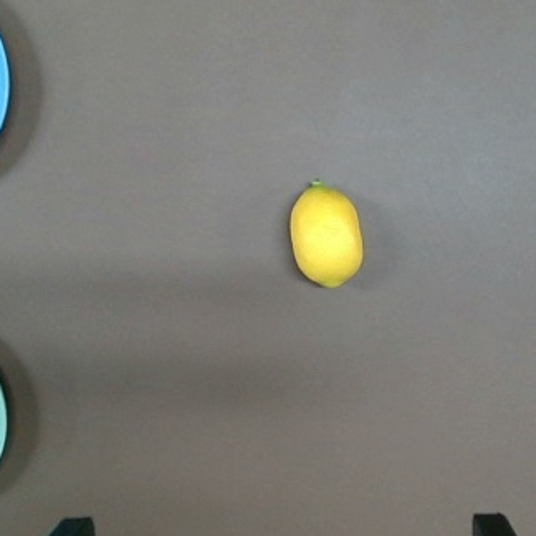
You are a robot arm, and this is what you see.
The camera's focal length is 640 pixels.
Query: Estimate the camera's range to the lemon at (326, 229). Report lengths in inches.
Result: Somewhere near 21.0 in.
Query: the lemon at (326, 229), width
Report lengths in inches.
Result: Approximately 2.3 in.
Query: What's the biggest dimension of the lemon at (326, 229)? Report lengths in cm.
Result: Around 9.3 cm long.
